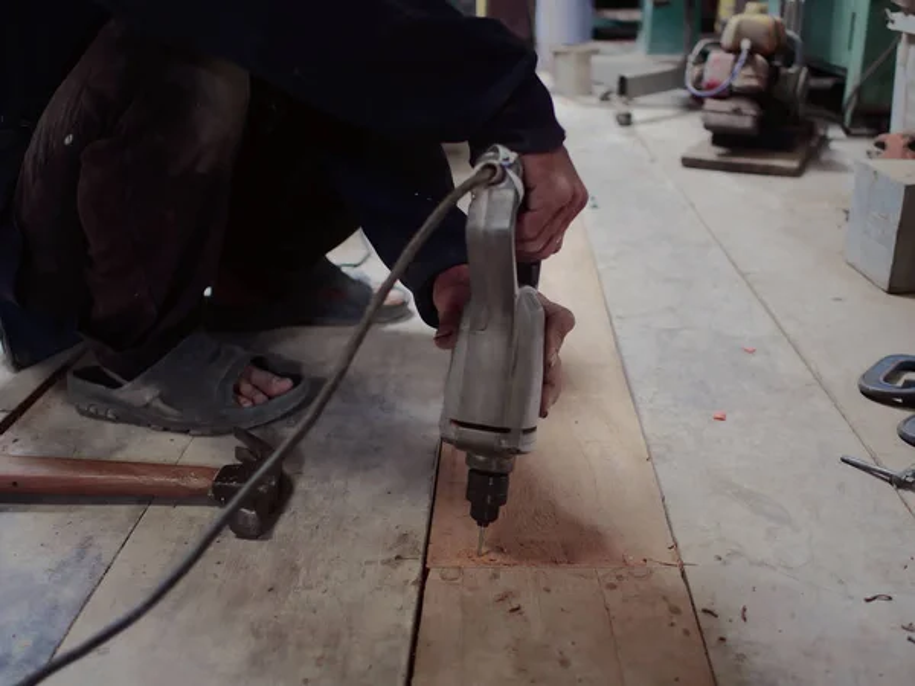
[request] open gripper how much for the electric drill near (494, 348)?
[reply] ~8 cm
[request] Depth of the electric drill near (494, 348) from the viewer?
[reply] ~129 cm
